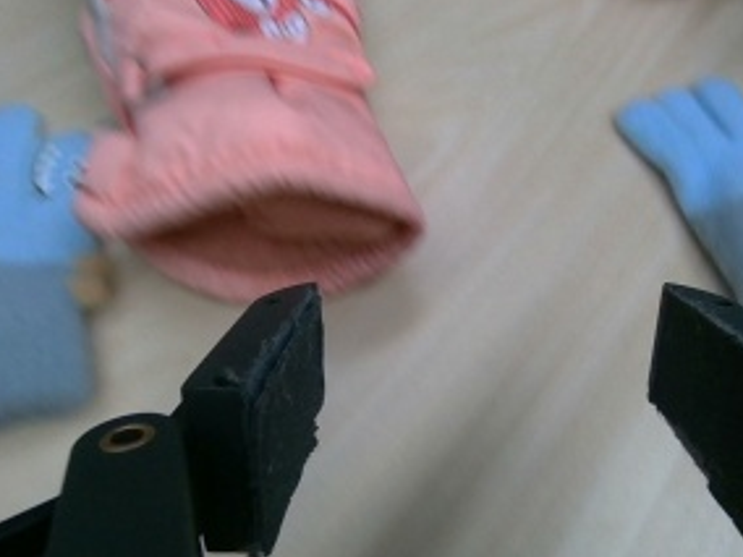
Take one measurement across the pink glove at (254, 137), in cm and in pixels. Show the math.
True size ≈ 7.9 cm
Edge pixels: (98, 137), (383, 137)
Size in the image = 383 - 98 = 285 px
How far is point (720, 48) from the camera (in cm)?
26.1
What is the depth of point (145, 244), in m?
0.171
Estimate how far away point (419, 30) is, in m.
0.252
